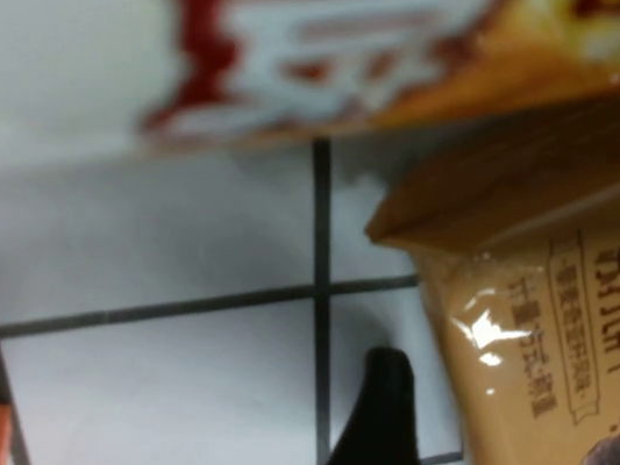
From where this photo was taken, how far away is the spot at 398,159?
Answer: Its depth is about 4.5 inches.
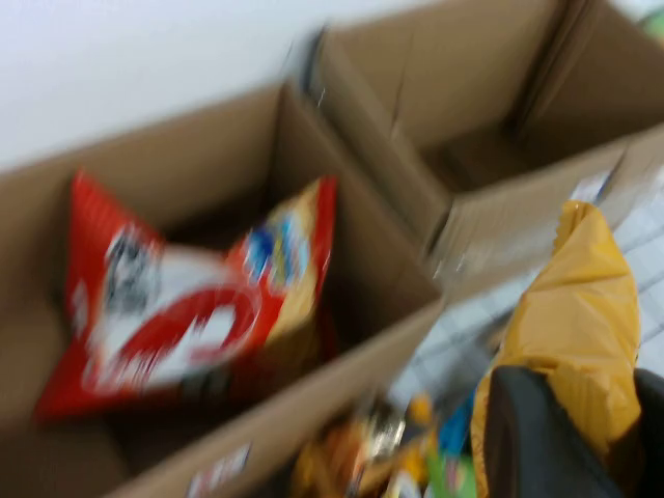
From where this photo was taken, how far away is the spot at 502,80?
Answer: Its depth is about 25.3 inches.
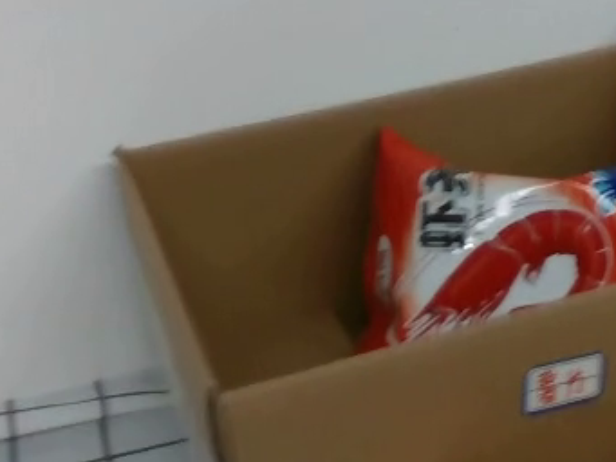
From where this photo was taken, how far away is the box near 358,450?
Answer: Its depth is about 16.2 inches.
